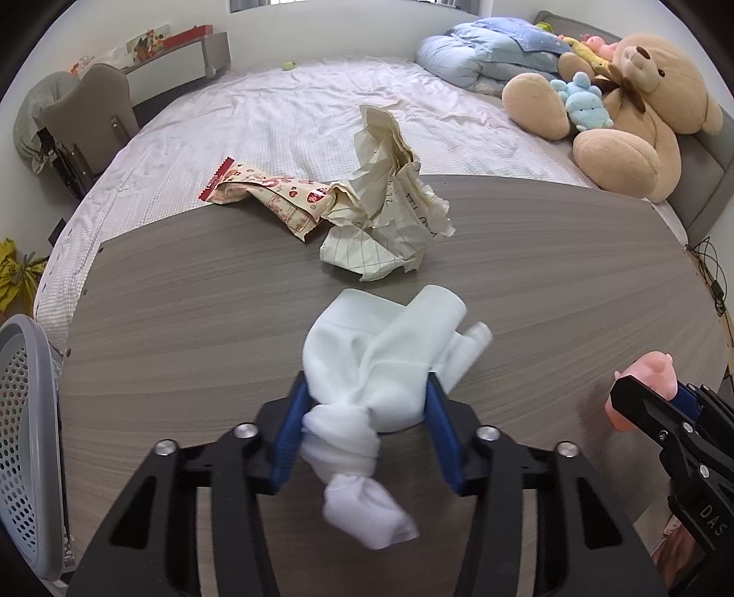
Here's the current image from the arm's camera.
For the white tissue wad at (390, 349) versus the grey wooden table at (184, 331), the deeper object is the grey wooden table.
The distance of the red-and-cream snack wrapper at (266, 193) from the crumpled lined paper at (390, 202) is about 92mm.
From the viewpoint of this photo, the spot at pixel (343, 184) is 136mm away.
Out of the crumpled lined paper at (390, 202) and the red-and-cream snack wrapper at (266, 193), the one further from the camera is the red-and-cream snack wrapper.
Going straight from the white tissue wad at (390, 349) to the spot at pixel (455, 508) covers 79mm.
